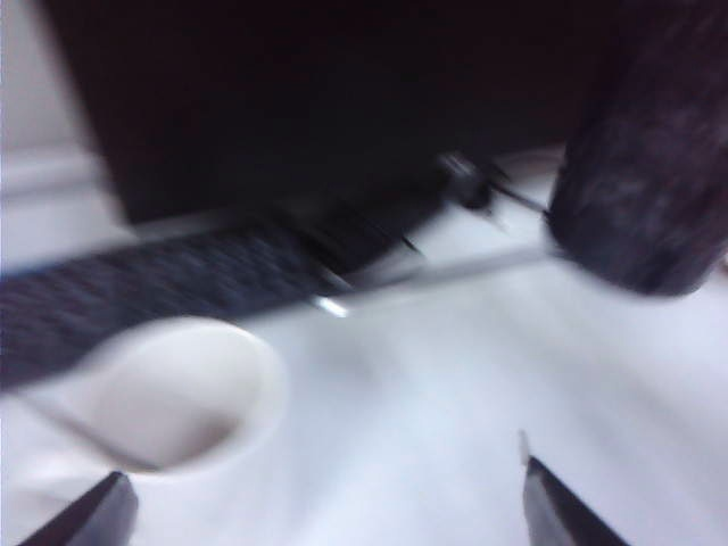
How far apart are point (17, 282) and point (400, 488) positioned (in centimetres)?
35.3

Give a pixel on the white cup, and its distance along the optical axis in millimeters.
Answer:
(172, 393), 265 millimeters

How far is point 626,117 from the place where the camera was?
172 mm

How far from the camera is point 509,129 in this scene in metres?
0.45

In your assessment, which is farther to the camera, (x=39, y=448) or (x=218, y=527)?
(x=39, y=448)

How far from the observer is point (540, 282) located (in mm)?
465

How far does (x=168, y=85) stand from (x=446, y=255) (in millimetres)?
279

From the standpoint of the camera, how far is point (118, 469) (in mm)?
192

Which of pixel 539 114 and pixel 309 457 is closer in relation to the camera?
pixel 309 457

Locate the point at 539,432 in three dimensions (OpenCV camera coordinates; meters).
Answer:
(0.111, 0.106, 0.345)

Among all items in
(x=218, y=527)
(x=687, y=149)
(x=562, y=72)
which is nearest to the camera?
(x=687, y=149)

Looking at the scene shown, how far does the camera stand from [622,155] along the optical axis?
0.582ft

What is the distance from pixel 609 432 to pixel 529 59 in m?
0.28

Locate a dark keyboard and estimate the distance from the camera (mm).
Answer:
[149,286], 421 mm

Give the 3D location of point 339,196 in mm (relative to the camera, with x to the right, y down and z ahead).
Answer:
(-34, -77, 507)

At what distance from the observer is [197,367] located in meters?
0.26

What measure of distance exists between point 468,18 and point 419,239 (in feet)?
0.69

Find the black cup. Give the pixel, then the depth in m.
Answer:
[643,171], 0.174 m

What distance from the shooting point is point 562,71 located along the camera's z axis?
42.8cm

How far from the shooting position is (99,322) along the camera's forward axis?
1.279 feet
